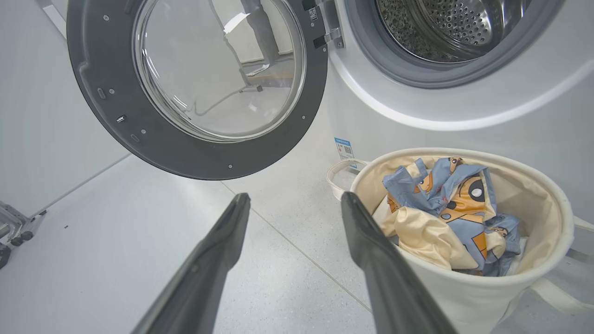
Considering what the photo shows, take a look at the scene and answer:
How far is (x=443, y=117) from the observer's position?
45.2 cm

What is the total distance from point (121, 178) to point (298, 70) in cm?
159.3

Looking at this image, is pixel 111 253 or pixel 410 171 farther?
pixel 111 253

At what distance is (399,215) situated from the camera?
335 millimetres

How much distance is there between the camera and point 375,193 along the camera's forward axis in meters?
0.500

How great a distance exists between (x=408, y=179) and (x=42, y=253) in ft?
5.603

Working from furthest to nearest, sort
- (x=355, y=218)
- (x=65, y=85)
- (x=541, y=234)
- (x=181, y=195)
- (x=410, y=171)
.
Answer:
(x=65, y=85), (x=181, y=195), (x=410, y=171), (x=541, y=234), (x=355, y=218)

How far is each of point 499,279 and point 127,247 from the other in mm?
1136

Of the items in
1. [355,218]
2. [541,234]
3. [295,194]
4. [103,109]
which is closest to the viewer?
[355,218]

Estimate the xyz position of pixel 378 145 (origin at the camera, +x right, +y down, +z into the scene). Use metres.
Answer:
(0.225, -0.057, 0.620)

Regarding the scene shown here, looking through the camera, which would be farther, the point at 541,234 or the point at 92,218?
the point at 92,218

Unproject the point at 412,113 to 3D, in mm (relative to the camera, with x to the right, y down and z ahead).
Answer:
(258, -117, 503)

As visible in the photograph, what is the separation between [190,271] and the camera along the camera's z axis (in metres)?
0.068

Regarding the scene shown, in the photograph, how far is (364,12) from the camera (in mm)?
475

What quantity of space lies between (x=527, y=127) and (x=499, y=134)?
0.041m

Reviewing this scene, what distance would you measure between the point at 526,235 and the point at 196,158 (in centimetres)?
59.6

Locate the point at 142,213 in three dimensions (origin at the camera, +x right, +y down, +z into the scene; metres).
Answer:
(-0.721, 0.224, 1.084)

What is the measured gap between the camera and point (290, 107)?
0.446 meters

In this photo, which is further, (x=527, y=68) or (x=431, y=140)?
(x=431, y=140)

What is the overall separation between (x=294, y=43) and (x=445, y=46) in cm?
53.1

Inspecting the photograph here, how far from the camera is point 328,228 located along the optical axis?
2.167 ft

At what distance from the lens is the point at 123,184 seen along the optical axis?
1.438 metres

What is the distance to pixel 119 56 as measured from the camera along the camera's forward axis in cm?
35.4
